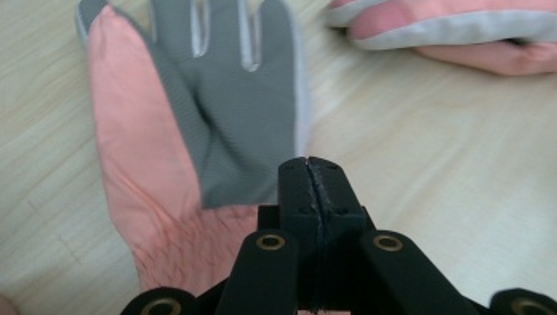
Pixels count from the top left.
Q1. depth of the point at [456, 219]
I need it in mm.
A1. 181

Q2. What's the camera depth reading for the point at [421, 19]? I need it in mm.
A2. 167

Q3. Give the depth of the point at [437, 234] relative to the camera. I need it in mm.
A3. 178

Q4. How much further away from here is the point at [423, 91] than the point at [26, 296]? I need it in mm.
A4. 39

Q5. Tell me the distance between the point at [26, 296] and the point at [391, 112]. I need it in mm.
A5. 213

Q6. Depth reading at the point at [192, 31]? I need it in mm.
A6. 192

